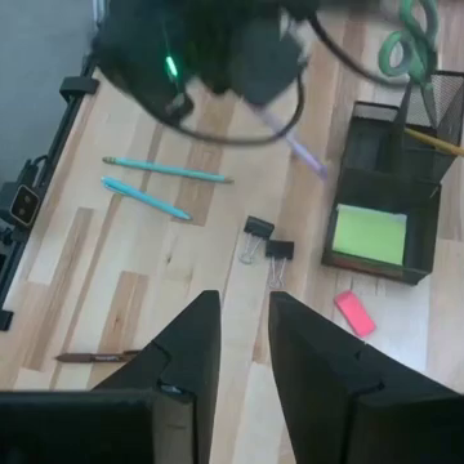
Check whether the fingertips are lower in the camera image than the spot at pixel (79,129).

yes

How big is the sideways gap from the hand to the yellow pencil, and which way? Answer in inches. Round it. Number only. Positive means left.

-9

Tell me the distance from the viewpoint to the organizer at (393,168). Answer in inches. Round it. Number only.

19

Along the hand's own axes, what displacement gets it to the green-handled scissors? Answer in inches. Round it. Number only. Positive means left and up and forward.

[-8, +4, +13]

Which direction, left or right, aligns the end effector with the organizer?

right

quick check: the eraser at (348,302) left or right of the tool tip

right

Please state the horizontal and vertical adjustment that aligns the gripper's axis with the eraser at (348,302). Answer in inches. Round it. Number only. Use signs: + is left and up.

[-6, -7]

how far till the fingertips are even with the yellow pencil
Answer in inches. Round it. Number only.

12

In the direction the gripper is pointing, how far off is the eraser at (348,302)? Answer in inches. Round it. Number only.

12

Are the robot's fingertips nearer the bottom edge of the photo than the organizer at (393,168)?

yes

